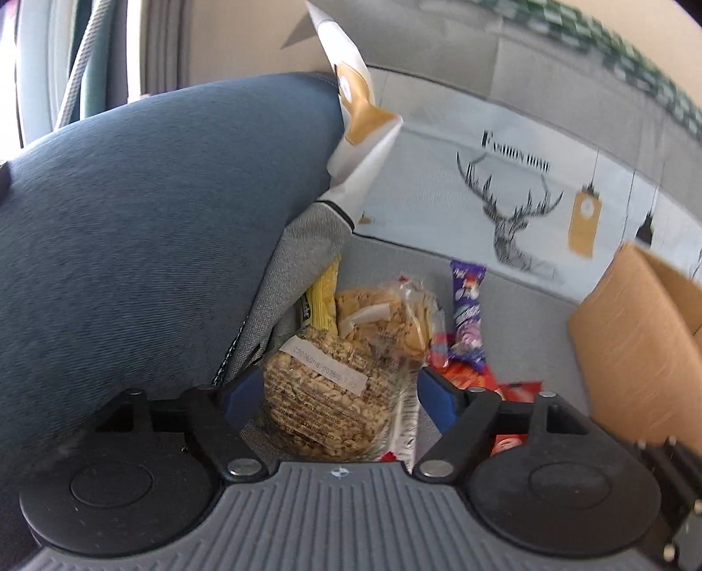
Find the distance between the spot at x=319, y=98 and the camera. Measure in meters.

Approx. 0.338 m

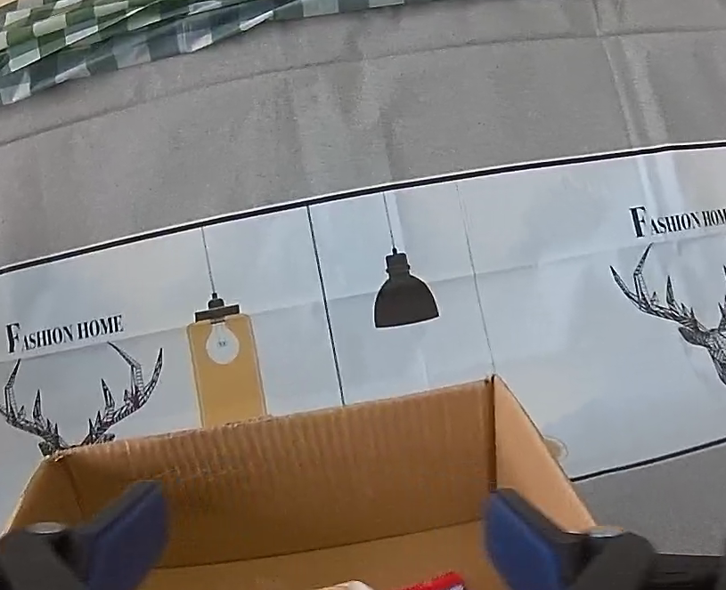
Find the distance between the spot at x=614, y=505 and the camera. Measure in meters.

Approx. 0.427 m

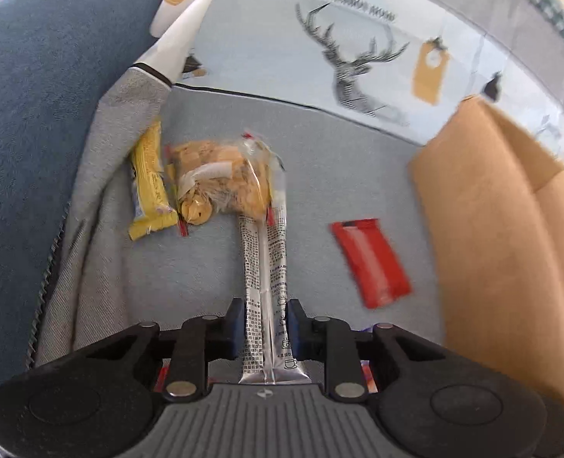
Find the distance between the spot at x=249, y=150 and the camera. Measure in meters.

Approx. 0.182 m

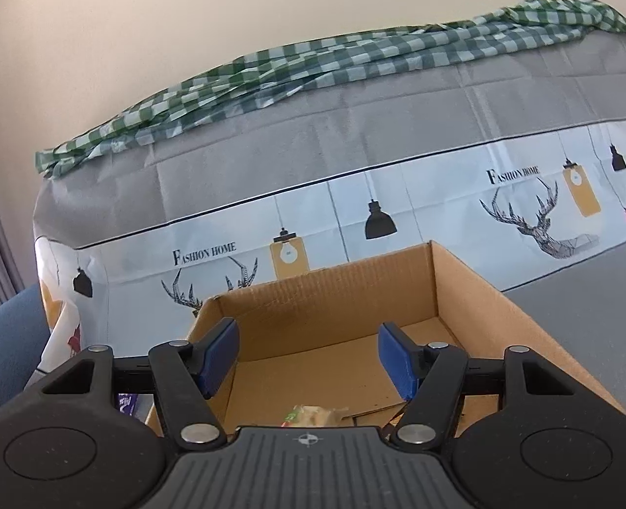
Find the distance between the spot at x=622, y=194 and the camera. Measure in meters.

Approx. 0.586 m

